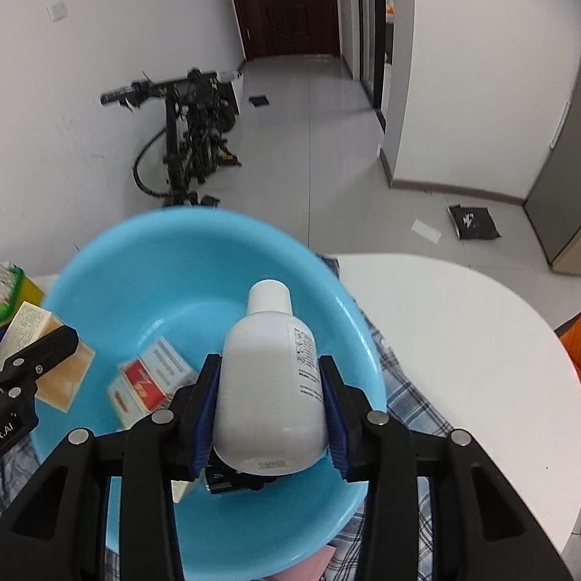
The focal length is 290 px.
### To move the plaid cloth seen at column 409, row 407 farther from the middle of the picture, which way would it have to go, right or left?
right

### Which half of the frame is the better place to drop a tool that must not touch the part of the plaid cloth seen at column 409, row 407, left or right?
left

